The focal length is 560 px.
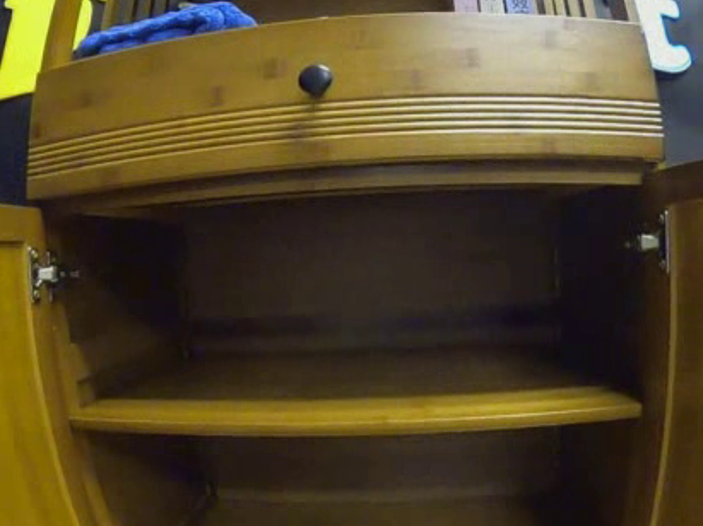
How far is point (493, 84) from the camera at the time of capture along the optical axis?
41.2 cm

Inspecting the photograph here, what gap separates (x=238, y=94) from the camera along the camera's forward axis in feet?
1.402

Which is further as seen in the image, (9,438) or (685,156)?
(685,156)

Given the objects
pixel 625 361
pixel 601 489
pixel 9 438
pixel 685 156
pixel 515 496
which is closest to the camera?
pixel 9 438

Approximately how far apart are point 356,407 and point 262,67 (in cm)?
35.1

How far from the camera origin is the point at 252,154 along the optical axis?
0.424 metres

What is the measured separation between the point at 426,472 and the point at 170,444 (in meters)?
0.409

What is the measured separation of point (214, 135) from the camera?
0.427 m

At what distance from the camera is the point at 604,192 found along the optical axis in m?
0.530

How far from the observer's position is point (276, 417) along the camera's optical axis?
1.531 ft

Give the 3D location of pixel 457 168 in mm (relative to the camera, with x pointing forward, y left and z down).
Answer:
(424, -83, -87)

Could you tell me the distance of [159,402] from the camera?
521 mm

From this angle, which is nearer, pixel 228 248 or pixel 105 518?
pixel 105 518

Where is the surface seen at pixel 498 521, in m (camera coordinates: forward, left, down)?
(0.709, -0.215, 0.436)

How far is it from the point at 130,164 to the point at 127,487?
1.367 ft

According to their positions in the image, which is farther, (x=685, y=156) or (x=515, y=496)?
(x=685, y=156)

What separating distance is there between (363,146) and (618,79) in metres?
0.227

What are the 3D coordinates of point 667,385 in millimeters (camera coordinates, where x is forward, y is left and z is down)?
(384, -259, 109)

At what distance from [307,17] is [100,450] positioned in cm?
77.0

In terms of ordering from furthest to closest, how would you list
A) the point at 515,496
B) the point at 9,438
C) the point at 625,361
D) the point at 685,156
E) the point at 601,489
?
the point at 685,156 → the point at 515,496 → the point at 601,489 → the point at 625,361 → the point at 9,438

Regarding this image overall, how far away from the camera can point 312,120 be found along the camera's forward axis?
16.65 inches

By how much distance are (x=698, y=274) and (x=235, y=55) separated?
420mm

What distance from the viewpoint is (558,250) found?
0.787m
